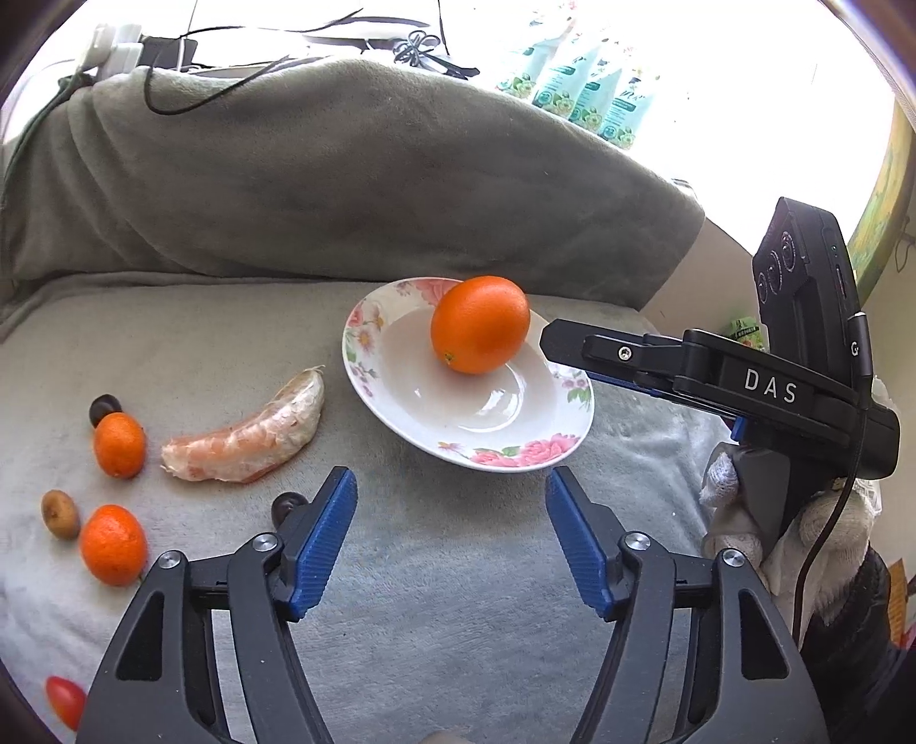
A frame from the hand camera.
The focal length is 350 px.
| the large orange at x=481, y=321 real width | 6.8 cm. |
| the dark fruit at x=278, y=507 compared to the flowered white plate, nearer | The dark fruit. |
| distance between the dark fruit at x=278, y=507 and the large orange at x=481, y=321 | 16.3 cm. |
